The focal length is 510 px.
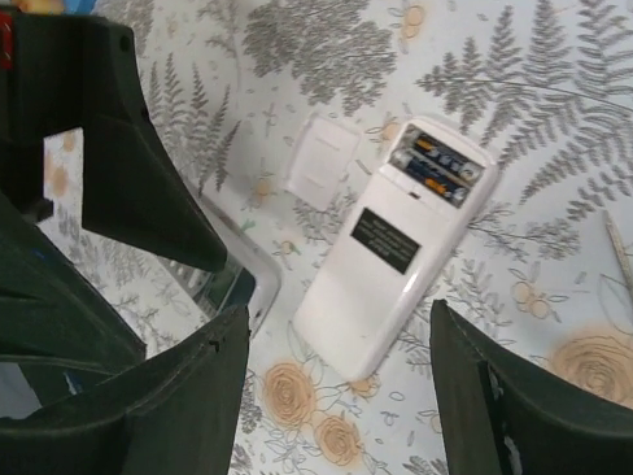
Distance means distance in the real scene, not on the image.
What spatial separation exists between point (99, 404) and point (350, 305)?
18.5 cm

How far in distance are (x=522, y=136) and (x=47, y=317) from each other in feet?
0.661

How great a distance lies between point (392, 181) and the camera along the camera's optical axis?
24.7 cm

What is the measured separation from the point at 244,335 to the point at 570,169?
157mm

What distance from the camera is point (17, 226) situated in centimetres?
16.0

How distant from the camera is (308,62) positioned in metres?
0.304

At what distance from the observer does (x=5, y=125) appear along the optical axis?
20.8cm

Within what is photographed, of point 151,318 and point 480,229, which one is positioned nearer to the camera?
point 480,229

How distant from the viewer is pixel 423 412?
249mm

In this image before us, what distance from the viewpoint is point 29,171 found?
237 mm

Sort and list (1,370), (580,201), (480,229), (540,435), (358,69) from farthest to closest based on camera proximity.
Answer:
1. (1,370)
2. (358,69)
3. (480,229)
4. (580,201)
5. (540,435)

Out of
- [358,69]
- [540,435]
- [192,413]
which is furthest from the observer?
[358,69]

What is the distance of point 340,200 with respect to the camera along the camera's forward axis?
285 mm

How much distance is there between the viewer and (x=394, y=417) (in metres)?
0.259

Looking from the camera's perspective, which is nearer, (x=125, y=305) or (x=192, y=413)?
(x=192, y=413)

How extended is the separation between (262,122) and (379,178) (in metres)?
0.106

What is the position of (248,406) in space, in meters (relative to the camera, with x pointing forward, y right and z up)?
(0.323, -0.043, -0.107)

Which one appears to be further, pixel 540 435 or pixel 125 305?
pixel 125 305

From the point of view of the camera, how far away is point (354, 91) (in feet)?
0.925

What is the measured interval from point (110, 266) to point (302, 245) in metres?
0.203

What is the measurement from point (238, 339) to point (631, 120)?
17.8 centimetres

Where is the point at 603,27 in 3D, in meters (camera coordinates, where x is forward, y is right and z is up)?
(0.206, 0.120, 0.087)

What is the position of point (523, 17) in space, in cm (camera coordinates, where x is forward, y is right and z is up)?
(22.7, 9.4, 10.0)
